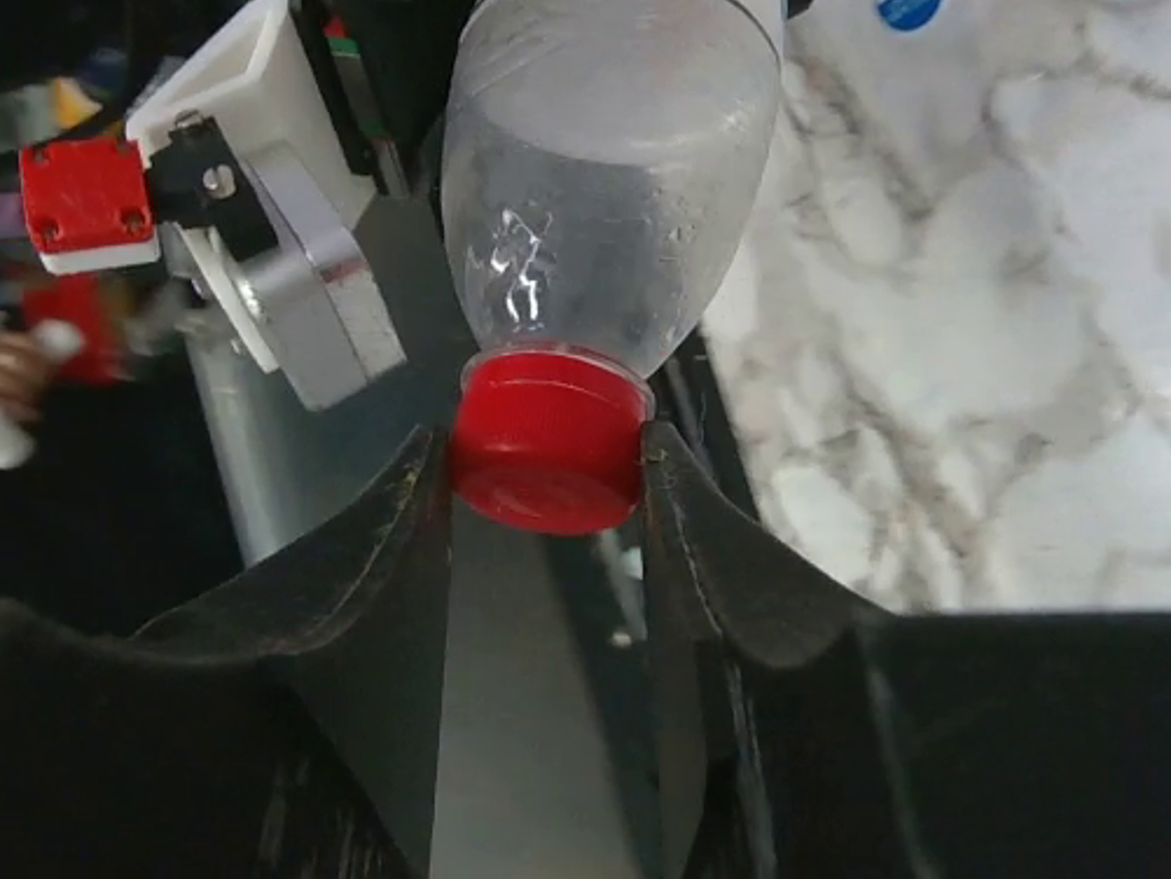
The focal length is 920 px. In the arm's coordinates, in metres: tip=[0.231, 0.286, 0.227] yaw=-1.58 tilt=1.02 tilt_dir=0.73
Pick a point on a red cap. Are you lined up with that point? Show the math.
Red cap: at (545, 445)
Where the gripper would land if lowered vertically: (1063, 293)
Error right in the picture: about 0.010 m (measured in the arm's xy plane; from this camera angle, the point appears left of the landing spot)
Error up in the picture: about 0.004 m
Picture right, in the arm's axes = (cos(yaw), sin(yaw)) = (cos(-1.58), sin(-1.58)) = (-0.009, -1.000)
Picture up, in the arm's axes = (-sin(yaw), cos(yaw)) = (1.000, -0.009)
Move = error right * picture right + error up * picture up = 0.010 * (-0.009, -1.000) + 0.004 * (1.000, -0.009) = (0.004, -0.010) m
New position = tip + move = (0.231, 0.286) + (0.004, -0.010) = (0.235, 0.276) m
Distance to move = sqrt(0.004^2 + (-0.010)^2) = 0.011 m
Lined up (within 0.02 m)? 0.011 < 0.02, so yes
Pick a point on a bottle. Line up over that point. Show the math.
Bottle: at (618, 66)
Where the gripper would land if lowered vertically: (1063, 293)
Error right in the picture: about -0.016 m
Error up in the picture: about 0.062 m
Picture right, in the arm's axes = (cos(yaw), sin(yaw)) = (cos(-1.58), sin(-1.58)) = (-0.009, -1.000)
Picture up, in the arm's axes = (-sin(yaw), cos(yaw)) = (1.000, -0.009)
Move = error right * picture right + error up * picture up = -0.016 * (-0.009, -1.000) + 0.062 * (1.000, -0.009) = (0.062, 0.015) m
New position = tip + move = (0.231, 0.286) + (0.062, 0.015) = (0.293, 0.301) m
Distance to move = sqrt(0.062^2 + 0.015^2) = 0.064 m
Lined up already (within 0.02 m)? 0.064 >= 0.02, so no
